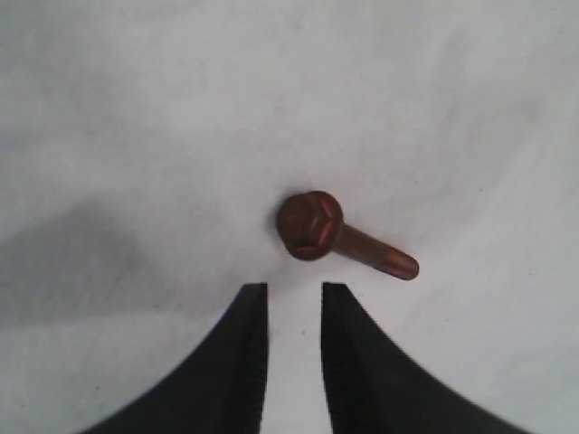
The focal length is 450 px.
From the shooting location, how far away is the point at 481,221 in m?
0.18

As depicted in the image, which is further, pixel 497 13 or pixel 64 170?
pixel 497 13

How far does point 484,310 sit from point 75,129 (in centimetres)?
20.0

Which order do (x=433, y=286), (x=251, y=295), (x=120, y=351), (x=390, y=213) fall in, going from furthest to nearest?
(x=433, y=286) > (x=390, y=213) > (x=120, y=351) > (x=251, y=295)

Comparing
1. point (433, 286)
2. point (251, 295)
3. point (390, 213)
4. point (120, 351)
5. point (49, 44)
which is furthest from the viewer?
point (433, 286)

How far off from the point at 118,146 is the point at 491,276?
0.569 feet

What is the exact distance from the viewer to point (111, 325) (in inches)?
4.75

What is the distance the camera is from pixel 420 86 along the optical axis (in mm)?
125

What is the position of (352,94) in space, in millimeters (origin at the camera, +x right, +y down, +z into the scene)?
(16, -27, 117)

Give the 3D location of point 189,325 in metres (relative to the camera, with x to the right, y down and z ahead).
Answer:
(-0.030, 0.038, 0.134)

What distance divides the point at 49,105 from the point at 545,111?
15.3 cm

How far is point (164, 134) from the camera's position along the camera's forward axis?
0.10 meters

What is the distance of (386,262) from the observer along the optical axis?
154mm

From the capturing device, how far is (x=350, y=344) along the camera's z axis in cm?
8.5

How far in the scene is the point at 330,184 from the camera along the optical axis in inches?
5.11

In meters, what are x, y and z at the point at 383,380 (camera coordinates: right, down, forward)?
(0.015, 0.030, 0.073)

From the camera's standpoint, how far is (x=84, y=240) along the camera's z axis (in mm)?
104

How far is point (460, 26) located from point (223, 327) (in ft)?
0.32

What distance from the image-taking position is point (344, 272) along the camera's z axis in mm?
154

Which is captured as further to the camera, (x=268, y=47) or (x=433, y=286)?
(x=433, y=286)

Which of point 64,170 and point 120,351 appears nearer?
point 64,170

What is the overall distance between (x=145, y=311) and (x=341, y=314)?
0.06m

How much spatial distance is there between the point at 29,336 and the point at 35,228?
0.03 meters
